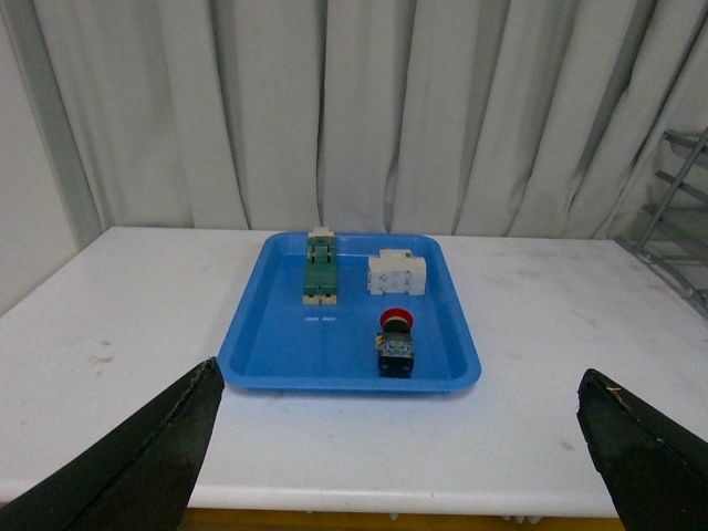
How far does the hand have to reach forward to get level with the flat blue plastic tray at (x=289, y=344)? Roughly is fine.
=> That'd be 32 cm.
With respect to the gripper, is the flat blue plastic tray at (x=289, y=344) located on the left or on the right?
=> The flat blue plastic tray at (x=289, y=344)? left.
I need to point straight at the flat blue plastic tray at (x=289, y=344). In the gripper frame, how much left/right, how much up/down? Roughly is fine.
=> Move 8 cm to the left and 26 cm down.
